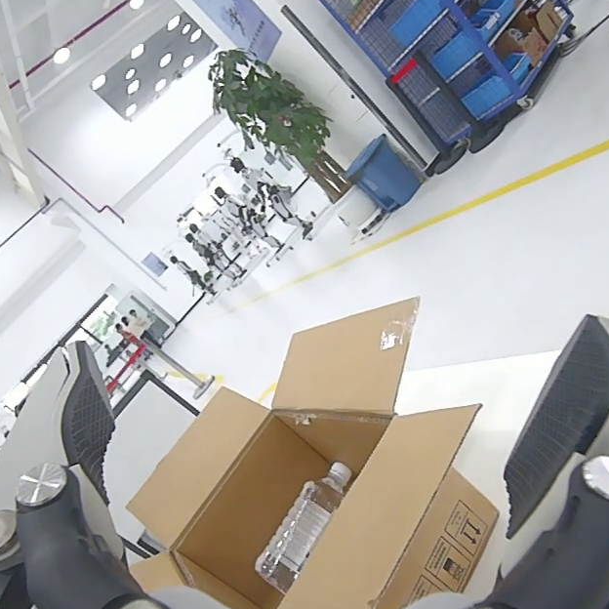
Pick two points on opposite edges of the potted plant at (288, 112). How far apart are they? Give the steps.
Actual size ~ 48.8 cm
Endpoints: (264, 147), (303, 93)
Size in the image = sqrt((303 - 264)**2 + (147 - 93)**2) = 67 px
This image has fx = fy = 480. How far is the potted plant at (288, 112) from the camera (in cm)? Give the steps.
Depth = focal length * actual size / size in the image = 480 * 48.8 / 67 = 349.6 cm
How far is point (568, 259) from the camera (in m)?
1.78
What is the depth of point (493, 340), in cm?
178.8
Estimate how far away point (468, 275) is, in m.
2.27
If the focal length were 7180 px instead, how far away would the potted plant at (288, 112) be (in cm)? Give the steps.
Depth = focal length * actual size / size in the image = 7180 * 48.8 / 67 = 5229.6 cm
